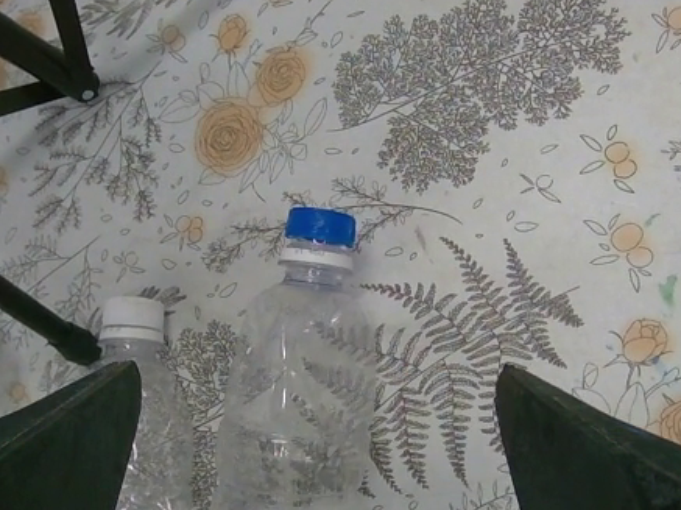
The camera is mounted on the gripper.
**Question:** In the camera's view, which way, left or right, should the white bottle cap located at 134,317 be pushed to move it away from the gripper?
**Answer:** Left

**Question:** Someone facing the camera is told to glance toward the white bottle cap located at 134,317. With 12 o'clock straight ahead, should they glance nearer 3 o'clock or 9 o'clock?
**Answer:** 3 o'clock

